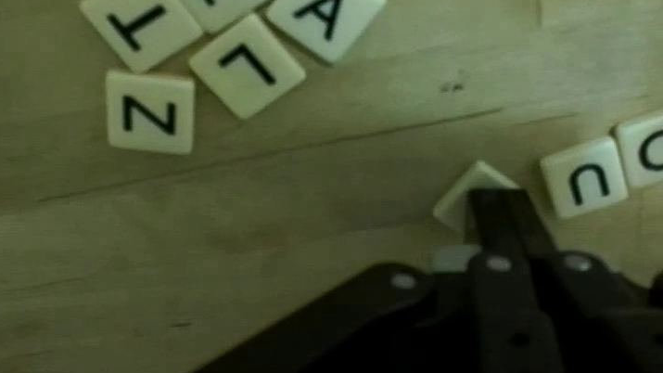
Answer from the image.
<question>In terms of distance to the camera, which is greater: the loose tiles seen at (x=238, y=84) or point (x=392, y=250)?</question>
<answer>point (x=392, y=250)</answer>
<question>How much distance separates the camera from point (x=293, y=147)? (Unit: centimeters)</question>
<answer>I'd estimate 16.4 cm.</answer>
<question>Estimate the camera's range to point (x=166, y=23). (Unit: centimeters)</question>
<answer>Around 14.3 cm.</answer>
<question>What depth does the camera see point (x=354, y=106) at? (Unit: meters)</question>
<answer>Somewhere near 0.158 m.</answer>
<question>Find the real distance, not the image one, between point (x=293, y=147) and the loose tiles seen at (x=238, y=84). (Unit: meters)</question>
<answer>Roughly 0.022 m in a straight line.</answer>
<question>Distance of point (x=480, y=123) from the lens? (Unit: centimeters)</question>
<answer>About 16.1 cm from the camera.</answer>
